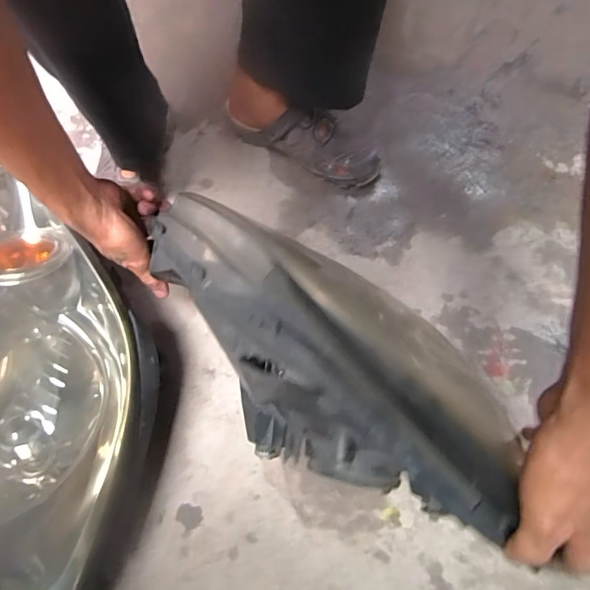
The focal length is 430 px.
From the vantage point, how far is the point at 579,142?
657mm

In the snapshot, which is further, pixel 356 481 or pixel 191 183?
pixel 191 183

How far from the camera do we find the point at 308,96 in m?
0.568

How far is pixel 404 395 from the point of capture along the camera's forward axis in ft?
0.995

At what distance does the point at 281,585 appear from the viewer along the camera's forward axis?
471mm

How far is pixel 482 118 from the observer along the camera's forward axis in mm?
681

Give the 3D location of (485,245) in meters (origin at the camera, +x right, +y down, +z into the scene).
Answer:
(0.268, -0.070, 0.602)

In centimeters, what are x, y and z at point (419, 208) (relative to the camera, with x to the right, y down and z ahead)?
(18.2, -12.6, 62.6)

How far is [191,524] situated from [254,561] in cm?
8.2

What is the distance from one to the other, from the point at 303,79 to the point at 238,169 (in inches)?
6.97

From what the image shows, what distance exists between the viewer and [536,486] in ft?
0.893

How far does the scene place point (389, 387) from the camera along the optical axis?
30.2 centimetres

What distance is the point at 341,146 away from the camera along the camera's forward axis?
2.029ft

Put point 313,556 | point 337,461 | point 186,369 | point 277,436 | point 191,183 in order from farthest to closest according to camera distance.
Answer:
point 191,183 > point 186,369 > point 313,556 > point 277,436 > point 337,461

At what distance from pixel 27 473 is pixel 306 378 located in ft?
1.177

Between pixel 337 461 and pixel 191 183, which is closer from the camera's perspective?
pixel 337 461

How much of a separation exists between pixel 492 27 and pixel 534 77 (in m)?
0.148

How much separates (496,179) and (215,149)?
1.417 ft

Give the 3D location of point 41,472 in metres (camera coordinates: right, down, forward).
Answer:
(-0.273, 0.191, 0.461)

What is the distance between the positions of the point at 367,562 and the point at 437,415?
271mm

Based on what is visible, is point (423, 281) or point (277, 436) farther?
point (423, 281)

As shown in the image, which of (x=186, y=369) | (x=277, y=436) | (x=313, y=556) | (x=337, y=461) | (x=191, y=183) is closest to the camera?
(x=337, y=461)

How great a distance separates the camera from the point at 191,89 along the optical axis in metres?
1.335
